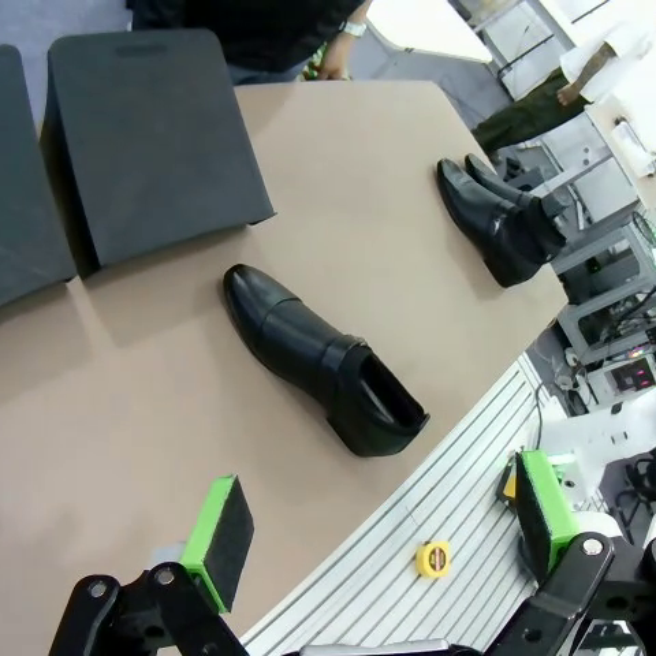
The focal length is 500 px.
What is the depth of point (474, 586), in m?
0.80
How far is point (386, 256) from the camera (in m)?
0.73
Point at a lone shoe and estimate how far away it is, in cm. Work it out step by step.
Position in the image: (319, 358)
Endpoints: (228, 270), (407, 444)
Apparent size = sqrt((407 - 228)^2 + (444 - 270)^2) = 250 px
Actual size ≈ 26.9 cm
Distance from the camera = focal length * actual size / apparent size = 500 * 26.9 / 250 = 53.8 cm
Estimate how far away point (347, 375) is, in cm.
49.2
